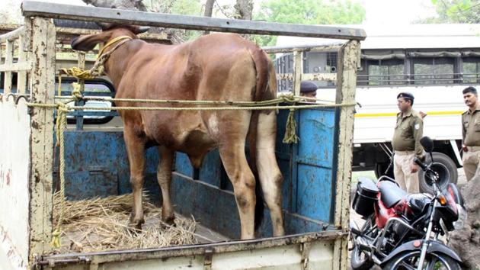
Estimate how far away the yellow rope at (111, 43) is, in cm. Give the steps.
Endpoints: (98, 56), (131, 37)
Real size ~ 37.6 cm
Size in pixels = sqrt((131 - 98)**2 + (56 - 37)**2) = 38 px
Focal length ~ 620 px
Distance = focal length * real size / size in pixels = 620 * 37.6 / 38 = 613.5 cm
